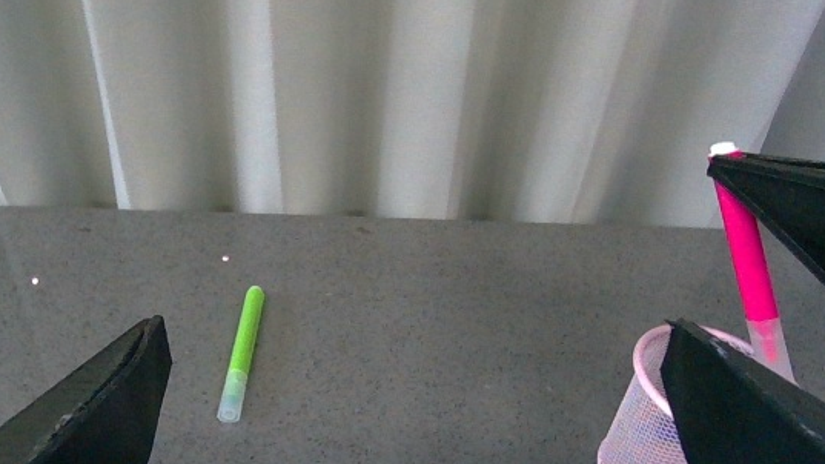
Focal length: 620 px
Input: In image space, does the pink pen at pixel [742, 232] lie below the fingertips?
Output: no
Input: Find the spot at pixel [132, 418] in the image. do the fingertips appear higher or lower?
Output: higher
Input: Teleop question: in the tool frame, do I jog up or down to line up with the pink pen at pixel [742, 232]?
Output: down
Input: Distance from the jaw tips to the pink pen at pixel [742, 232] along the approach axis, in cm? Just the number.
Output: 16.6
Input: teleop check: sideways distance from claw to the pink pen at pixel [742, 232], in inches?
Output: 6.9 to the right
